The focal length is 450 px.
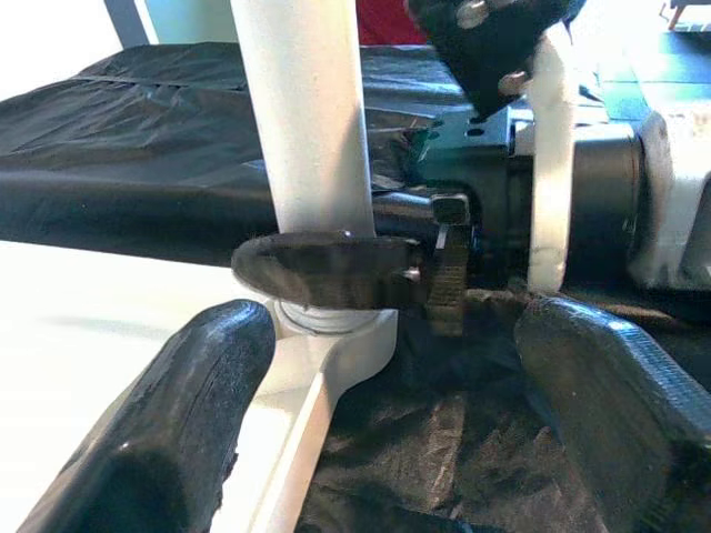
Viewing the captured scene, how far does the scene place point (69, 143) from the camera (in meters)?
0.40

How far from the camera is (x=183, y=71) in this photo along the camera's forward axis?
547 mm

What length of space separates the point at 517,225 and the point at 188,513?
115 millimetres

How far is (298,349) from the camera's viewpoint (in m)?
0.17

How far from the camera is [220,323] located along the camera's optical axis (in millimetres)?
81

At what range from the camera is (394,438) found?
0.573ft

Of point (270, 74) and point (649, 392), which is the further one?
point (270, 74)

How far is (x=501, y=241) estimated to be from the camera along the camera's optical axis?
0.14 metres

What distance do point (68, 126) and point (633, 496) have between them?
52.7cm

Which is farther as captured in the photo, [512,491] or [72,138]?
[72,138]

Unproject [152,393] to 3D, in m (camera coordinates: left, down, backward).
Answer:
(0.030, 0.018, -0.064)

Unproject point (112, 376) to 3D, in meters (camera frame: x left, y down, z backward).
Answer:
(0.110, 0.049, -0.200)

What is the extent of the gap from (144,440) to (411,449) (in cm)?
13.1

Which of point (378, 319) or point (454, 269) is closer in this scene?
point (454, 269)

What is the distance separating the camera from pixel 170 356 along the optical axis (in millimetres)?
71

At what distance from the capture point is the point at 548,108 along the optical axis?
117 mm

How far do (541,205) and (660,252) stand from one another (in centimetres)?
3.8

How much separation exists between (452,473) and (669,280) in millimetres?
96

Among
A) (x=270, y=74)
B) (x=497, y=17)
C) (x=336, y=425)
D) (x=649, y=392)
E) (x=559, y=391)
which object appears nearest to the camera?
(x=649, y=392)

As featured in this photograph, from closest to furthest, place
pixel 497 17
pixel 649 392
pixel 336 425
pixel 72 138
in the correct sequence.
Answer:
pixel 649 392, pixel 497 17, pixel 336 425, pixel 72 138

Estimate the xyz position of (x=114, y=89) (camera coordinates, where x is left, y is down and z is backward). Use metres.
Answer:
(0.282, -0.206, -0.516)

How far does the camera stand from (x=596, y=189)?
0.13 meters

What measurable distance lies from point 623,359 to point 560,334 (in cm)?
1.7
